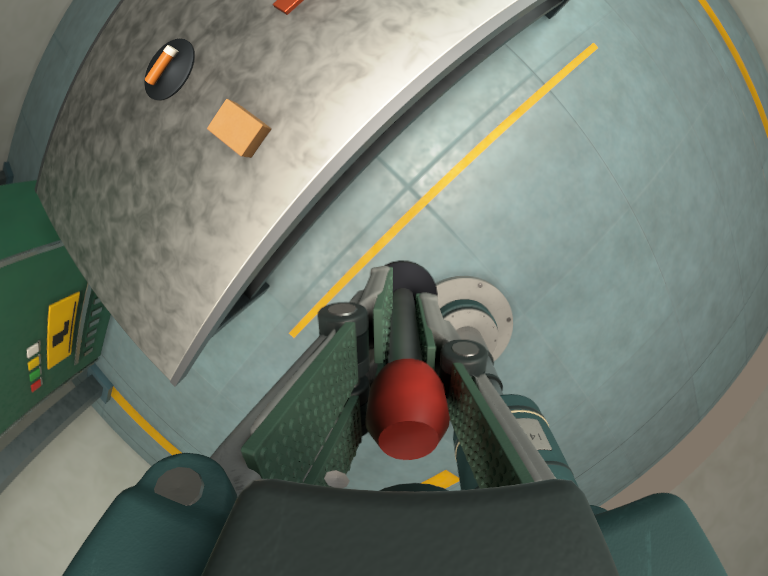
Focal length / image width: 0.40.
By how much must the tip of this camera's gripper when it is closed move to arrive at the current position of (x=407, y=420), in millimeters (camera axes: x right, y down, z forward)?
(-4, 19, -84)

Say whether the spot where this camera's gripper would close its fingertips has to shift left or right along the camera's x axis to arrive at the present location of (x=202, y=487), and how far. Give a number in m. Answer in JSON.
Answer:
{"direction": "left", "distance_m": 0.043}

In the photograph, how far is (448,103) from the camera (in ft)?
4.04

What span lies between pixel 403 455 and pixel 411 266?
14.2 centimetres

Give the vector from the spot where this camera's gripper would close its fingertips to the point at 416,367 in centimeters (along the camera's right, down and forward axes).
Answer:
(0.1, 0.7, -6.3)

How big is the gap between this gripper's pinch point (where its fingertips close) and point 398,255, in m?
1.31

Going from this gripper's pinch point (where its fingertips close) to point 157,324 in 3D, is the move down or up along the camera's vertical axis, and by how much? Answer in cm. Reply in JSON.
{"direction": "down", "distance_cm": 8.7}

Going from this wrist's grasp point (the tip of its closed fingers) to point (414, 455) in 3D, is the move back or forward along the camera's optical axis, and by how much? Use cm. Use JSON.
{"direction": "back", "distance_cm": 7.9}

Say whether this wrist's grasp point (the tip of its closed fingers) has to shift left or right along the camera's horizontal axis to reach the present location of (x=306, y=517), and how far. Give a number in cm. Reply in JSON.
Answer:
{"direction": "left", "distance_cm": 1.7}

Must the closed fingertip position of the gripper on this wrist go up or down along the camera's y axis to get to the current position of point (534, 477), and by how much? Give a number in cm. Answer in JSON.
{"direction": "down", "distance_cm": 2.4}

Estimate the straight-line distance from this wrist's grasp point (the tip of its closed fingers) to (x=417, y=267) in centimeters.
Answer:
5.8

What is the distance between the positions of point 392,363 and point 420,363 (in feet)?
0.04

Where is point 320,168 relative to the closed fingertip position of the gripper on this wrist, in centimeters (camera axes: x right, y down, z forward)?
(-14.3, -27.0, 41.9)

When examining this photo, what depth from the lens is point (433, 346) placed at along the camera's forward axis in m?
0.13

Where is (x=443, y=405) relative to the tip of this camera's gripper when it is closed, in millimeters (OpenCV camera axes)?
(9, 17, -77)

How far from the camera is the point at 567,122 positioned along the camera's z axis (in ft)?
3.93

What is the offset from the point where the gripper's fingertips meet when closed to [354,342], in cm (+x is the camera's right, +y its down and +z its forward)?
(-2.2, -0.3, -6.5)

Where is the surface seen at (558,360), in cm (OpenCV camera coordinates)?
(105.0, 43.6, 160.7)

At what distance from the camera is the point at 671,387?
64.98 inches
